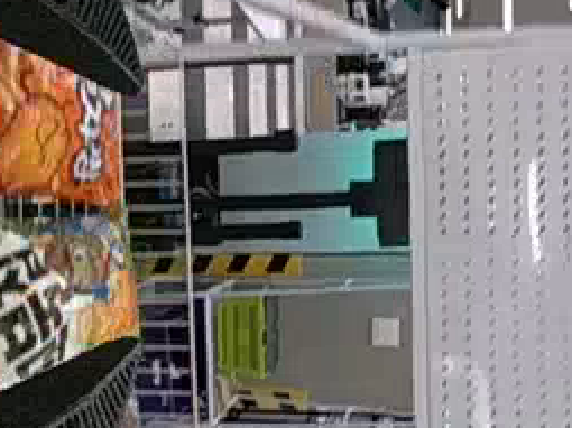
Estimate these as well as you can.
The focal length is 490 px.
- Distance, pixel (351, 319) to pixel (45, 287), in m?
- Approx. 1.91 meters.
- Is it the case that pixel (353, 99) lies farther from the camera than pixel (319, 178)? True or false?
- True.
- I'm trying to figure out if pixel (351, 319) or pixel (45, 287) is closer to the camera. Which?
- Pixel (45, 287).
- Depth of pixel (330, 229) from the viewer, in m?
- Approx. 2.21 meters.
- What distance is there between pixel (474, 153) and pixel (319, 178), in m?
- Approx. 1.74 meters.
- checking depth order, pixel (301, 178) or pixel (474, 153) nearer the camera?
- Pixel (474, 153).
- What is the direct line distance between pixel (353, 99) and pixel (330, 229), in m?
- Approx. 6.79 meters.
